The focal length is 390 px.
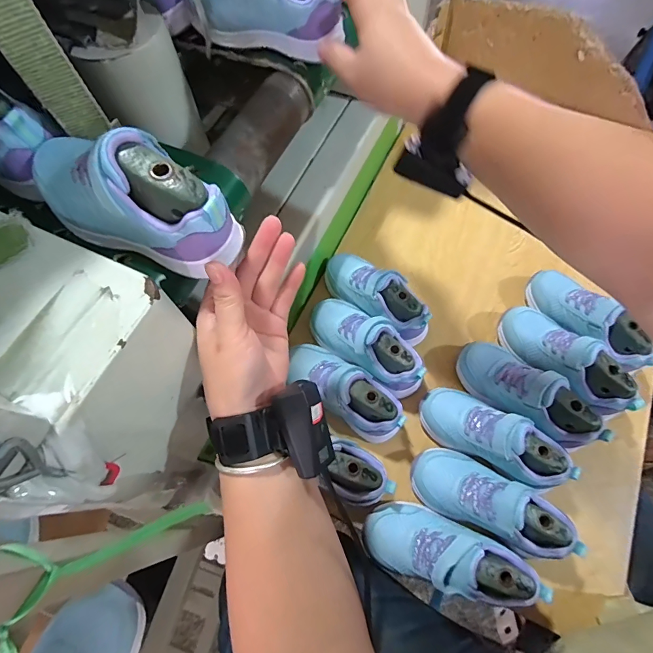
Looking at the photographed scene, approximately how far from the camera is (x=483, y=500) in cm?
40.1

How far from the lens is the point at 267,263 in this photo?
1.061 feet

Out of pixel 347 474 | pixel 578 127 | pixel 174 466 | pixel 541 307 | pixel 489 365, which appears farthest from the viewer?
pixel 541 307

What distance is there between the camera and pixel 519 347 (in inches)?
19.87

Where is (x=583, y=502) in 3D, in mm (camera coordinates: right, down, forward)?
(304, 208, 458)

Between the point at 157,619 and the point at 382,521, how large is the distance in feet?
0.756

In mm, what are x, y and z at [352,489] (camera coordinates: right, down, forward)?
(28, 172, 408)

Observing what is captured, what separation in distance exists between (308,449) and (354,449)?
0.508 ft

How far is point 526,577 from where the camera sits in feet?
1.208

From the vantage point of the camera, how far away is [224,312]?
0.287 metres

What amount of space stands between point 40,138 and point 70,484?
0.888 feet

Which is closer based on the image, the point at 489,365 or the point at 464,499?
the point at 464,499

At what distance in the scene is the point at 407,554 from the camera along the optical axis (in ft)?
1.305

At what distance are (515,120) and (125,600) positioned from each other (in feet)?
1.598

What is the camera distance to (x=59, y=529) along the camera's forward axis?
39.3cm

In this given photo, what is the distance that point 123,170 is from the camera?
25.3 centimetres

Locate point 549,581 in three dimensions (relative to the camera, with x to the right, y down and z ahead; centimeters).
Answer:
(24.2, 27.7, 42.1)

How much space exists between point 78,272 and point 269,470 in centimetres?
19.4

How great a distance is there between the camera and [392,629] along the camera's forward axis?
1.204ft

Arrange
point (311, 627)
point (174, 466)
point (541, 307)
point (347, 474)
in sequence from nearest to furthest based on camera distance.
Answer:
point (311, 627)
point (174, 466)
point (347, 474)
point (541, 307)

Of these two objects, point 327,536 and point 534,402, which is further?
point 534,402

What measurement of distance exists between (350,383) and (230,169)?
0.249m

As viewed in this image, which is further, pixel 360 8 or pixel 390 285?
pixel 390 285
